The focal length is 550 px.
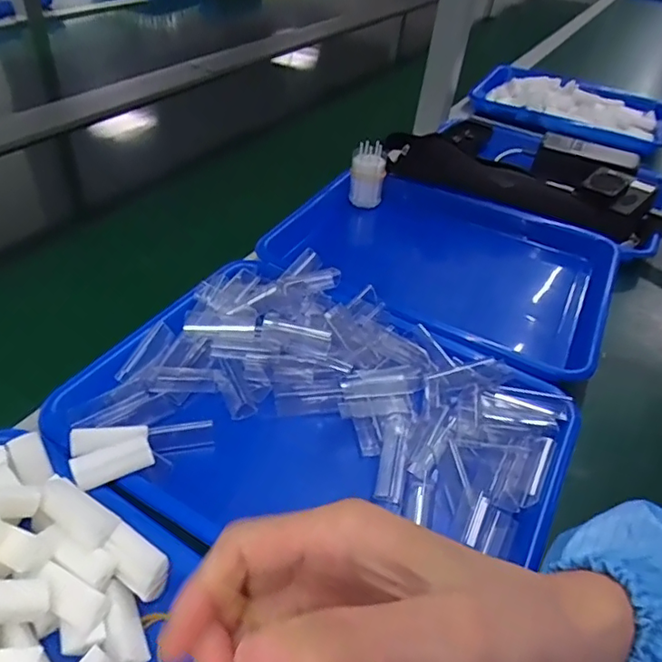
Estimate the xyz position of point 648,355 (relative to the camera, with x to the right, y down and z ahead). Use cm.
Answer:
(39.3, 3.0, 67.7)

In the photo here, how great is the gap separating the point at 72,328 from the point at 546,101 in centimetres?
164.7

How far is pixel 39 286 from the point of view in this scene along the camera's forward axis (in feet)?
5.963

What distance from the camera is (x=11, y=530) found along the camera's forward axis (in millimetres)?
285

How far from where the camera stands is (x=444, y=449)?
15.06 inches

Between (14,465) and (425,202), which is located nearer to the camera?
(14,465)

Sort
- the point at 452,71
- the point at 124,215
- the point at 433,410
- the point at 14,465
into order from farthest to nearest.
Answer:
the point at 124,215, the point at 452,71, the point at 433,410, the point at 14,465

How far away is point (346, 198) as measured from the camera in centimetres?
66.9

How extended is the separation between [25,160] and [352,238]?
1283mm

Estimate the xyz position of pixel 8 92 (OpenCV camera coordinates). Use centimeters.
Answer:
(-74.8, -55.2, 127.2)

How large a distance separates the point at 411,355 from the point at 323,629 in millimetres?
295

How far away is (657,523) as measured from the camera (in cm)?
24.5

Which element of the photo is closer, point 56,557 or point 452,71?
point 56,557

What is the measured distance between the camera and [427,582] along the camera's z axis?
0.174 meters

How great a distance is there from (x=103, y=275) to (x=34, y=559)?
1734 millimetres

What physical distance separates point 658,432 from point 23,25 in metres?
1.454

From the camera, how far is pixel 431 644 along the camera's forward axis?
14.7cm

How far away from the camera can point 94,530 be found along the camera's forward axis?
0.979ft

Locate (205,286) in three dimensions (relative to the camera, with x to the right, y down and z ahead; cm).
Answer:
(-10.8, -3.8, 47.0)

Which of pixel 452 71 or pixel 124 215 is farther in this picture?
pixel 124 215

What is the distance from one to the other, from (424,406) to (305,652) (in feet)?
0.948

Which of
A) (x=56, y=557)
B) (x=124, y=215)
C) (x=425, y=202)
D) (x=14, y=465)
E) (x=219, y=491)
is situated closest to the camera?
(x=56, y=557)

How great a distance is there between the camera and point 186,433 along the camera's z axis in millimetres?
388
